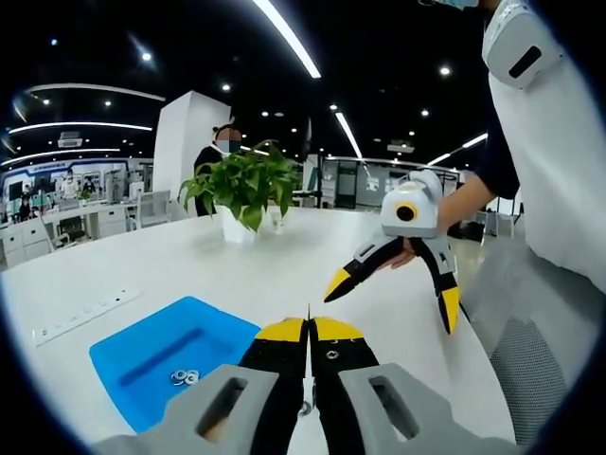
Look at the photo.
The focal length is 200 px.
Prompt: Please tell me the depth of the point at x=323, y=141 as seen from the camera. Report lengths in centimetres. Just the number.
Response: 521.5

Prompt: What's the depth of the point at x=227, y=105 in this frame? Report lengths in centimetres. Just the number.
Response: 310.6

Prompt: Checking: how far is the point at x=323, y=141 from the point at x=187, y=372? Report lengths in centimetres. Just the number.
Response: 571.0

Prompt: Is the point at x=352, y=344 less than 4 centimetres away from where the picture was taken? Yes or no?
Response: No.

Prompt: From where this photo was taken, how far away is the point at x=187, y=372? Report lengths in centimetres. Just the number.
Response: 14.2

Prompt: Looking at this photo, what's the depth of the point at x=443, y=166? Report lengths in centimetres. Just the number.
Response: 492.5

